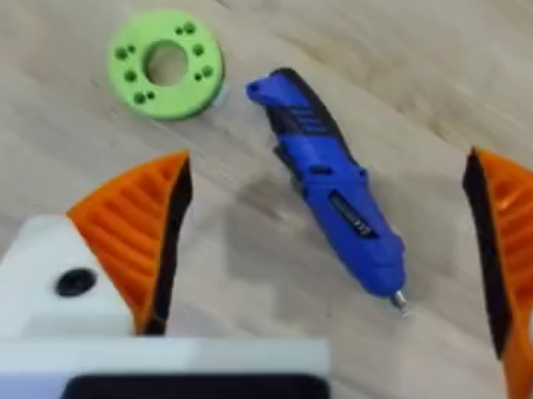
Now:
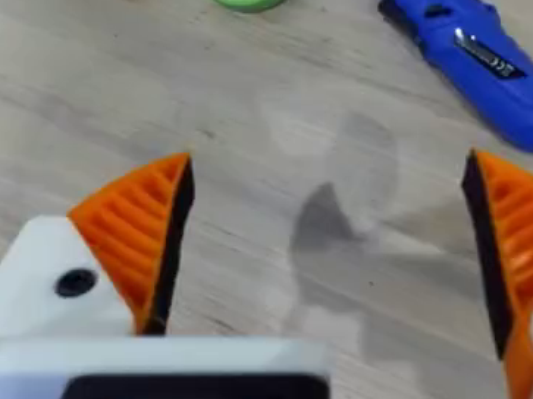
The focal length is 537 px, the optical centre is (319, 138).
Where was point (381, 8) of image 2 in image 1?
[276, 151]
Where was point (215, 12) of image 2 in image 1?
[125, 113]
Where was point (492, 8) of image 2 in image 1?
[365, 172]
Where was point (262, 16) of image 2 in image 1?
[169, 126]
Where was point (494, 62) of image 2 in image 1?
[356, 222]
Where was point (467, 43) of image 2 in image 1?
[339, 202]
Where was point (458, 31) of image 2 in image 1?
[334, 191]
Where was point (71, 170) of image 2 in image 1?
out of view
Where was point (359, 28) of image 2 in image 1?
[254, 155]
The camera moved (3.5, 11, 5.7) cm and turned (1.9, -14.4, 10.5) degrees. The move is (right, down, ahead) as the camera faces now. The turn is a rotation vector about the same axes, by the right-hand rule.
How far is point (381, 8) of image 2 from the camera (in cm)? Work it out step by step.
Same point in image 1: (276, 151)
Lens distortion: small
Without the rotation = (276, 151) rotated by (-1.9, 14.4, -10.5) degrees = (416, 164)
Shift in y = 164 - 8 = 156 px
Pixels from centre = 164 - 138 = 26 px
Depth = (focal length * move down - pixels from centre * move ahead) / shift = (537 * 11 - 26 * 5.7) / 156 = (5907 - 148.2) / 156 = 5758.8 / 156 = 36.9 cm
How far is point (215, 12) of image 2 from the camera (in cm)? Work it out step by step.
Same point in image 1: (125, 113)
Lens distortion: small
Without the rotation = (125, 113) rotated by (-1.9, 14.4, -10.5) degrees = (267, 154)
Shift in y = 154 - 12 = 142 px
Pixels from centre = 154 - 138 = 16 px
Depth = (focal length * move down - pixels from centre * move ahead) / shift = (537 * 11 - 16 * 5.7) / 142 = (5907 - 91.2) / 142 = 5815.8 / 142 = 41.0 cm
